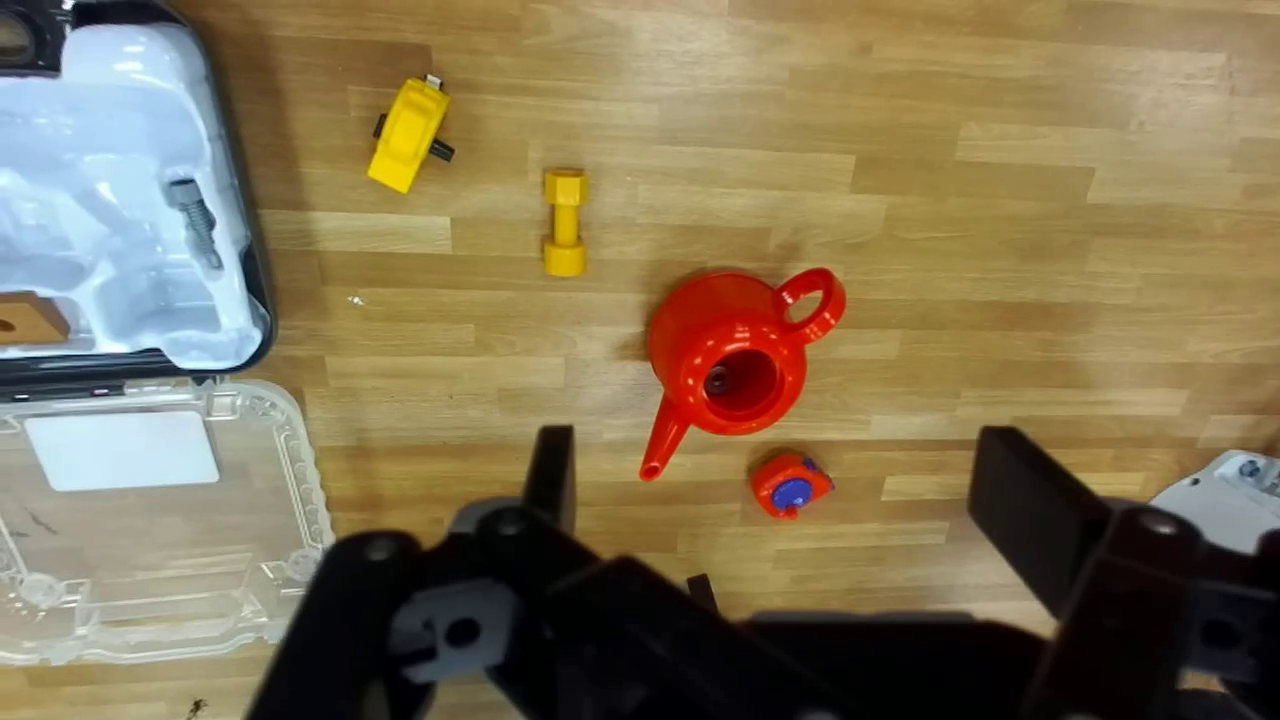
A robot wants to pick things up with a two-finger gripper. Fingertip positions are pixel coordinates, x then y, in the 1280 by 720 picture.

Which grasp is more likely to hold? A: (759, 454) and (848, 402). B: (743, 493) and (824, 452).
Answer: B

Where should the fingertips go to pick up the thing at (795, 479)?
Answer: [[742, 494], [829, 455]]

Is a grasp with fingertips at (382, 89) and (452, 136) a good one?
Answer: Yes

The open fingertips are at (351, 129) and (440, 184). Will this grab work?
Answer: Yes

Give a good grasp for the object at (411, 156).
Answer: [[368, 106], [450, 148]]

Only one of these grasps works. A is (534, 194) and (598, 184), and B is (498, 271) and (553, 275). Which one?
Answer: A

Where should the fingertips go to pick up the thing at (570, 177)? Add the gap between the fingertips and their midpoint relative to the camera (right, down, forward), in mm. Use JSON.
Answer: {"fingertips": [[538, 217], [592, 219]], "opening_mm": 37, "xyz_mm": [-51, -99, 498]}

